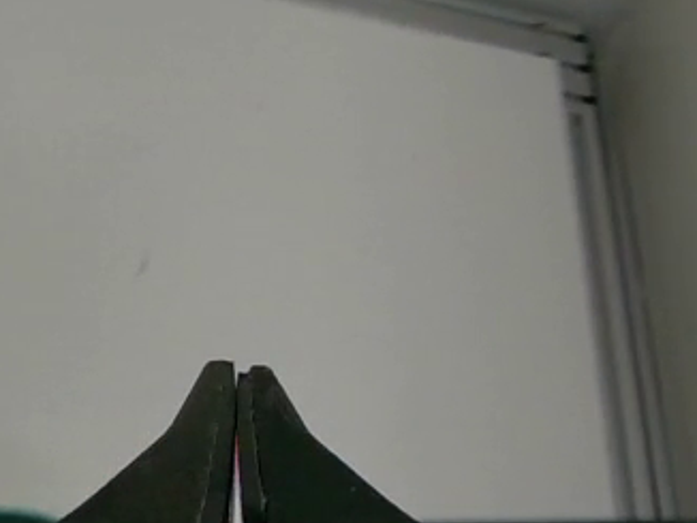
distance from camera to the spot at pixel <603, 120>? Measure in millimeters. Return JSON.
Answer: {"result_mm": 642}
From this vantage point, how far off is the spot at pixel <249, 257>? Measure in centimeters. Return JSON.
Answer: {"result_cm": 47.2}
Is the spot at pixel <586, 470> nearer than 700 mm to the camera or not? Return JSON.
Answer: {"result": true}
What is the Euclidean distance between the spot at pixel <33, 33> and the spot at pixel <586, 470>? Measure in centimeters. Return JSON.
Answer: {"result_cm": 41.0}
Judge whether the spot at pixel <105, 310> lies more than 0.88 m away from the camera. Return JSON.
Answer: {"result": false}
